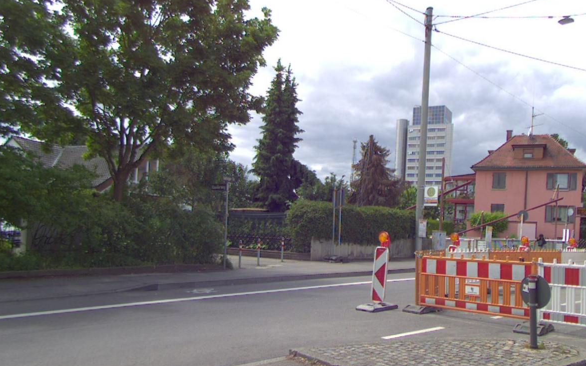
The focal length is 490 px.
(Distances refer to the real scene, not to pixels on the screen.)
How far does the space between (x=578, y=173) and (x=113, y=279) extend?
4377cm

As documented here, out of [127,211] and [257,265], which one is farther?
[257,265]

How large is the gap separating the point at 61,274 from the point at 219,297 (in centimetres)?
458

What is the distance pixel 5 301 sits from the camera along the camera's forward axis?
9.10m

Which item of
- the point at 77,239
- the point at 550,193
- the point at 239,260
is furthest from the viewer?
the point at 550,193

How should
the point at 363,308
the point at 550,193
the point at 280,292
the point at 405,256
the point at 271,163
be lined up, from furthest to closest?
the point at 550,193 → the point at 271,163 → the point at 405,256 → the point at 280,292 → the point at 363,308

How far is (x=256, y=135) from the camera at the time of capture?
25.8 metres

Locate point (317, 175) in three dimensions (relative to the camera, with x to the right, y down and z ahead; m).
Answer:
(1.24, -0.33, 25.26)

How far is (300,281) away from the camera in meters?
13.4

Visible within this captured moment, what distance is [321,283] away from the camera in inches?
505

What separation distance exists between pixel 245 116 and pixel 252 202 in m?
11.5

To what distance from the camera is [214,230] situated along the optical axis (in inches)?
645

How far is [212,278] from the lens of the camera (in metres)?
12.8

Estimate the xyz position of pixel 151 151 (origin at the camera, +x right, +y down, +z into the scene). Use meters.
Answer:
(-5.20, -1.10, 18.48)

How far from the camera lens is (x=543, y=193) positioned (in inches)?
1759

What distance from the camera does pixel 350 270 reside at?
16.8 metres

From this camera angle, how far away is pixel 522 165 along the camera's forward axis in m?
45.7

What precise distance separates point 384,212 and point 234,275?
10961mm

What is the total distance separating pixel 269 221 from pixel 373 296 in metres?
13.9

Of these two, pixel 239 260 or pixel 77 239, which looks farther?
pixel 239 260

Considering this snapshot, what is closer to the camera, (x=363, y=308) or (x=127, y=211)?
(x=363, y=308)

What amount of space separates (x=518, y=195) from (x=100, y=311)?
146ft

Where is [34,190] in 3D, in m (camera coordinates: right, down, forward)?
(-7.35, 0.22, 14.29)
